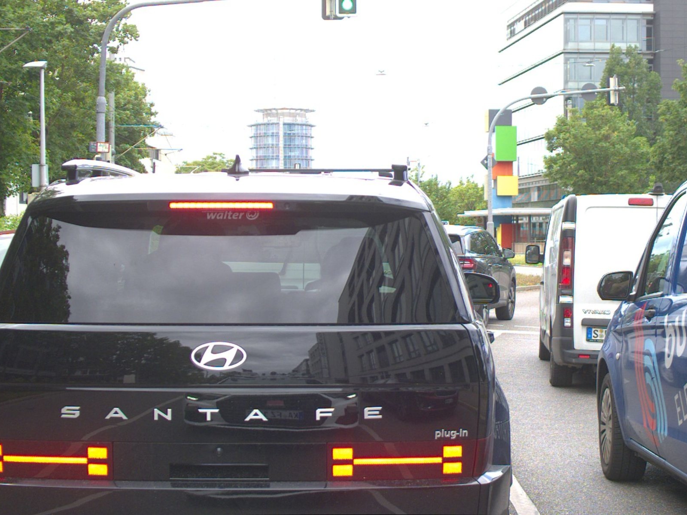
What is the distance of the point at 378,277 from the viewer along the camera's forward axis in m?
4.31

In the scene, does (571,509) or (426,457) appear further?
(571,509)

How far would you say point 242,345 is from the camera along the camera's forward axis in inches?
170

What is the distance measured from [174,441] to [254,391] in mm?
276

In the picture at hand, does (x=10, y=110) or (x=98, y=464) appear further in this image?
(x=10, y=110)

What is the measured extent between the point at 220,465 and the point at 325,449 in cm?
32

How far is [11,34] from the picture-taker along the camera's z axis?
138ft

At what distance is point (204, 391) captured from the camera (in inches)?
167

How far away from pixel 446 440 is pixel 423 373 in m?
0.21

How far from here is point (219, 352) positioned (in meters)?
4.30

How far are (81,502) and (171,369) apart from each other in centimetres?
51

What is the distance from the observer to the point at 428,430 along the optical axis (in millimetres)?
4432

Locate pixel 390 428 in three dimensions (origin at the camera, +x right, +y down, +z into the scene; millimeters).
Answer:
(136, 498, 4300)

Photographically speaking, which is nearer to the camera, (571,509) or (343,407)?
(343,407)

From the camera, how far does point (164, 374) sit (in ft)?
14.2

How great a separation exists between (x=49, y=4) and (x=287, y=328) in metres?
45.8

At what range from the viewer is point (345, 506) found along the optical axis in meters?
4.37

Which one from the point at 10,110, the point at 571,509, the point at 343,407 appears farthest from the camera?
the point at 10,110

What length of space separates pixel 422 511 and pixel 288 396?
20.5 inches

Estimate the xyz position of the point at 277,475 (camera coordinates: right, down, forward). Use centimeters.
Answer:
(-19, 63, 428)

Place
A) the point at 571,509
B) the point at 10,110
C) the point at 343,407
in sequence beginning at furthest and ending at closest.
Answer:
the point at 10,110, the point at 571,509, the point at 343,407

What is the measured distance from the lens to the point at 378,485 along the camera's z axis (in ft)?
14.3

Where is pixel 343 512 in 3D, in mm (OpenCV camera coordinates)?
(1, 746, 4333)
